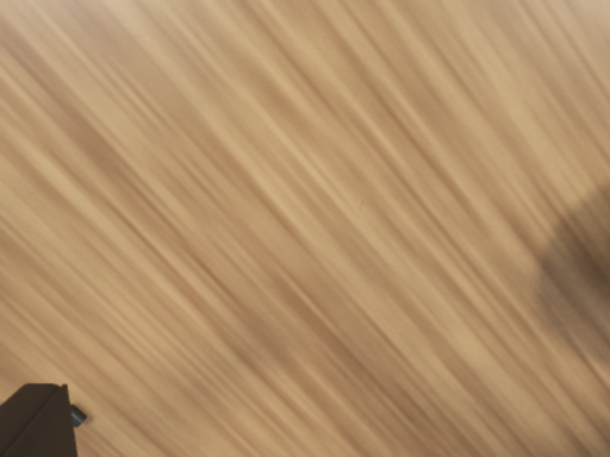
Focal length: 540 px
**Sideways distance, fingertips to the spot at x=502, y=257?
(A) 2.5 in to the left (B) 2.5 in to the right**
B

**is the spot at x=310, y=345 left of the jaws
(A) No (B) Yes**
B

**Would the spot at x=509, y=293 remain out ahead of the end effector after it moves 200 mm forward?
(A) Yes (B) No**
B

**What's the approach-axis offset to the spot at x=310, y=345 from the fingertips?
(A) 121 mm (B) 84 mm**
A

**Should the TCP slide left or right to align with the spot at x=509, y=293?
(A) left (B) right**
B

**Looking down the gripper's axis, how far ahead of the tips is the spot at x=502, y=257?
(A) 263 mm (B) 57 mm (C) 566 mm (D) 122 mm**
D

